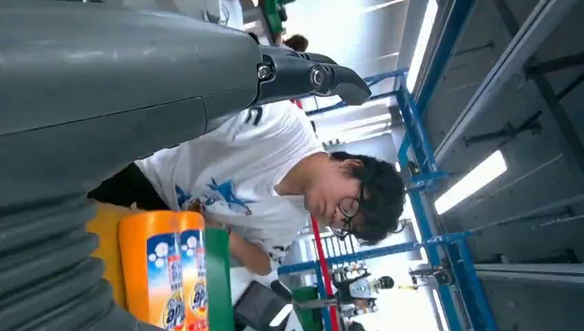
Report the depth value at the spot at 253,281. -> about 92.0 cm
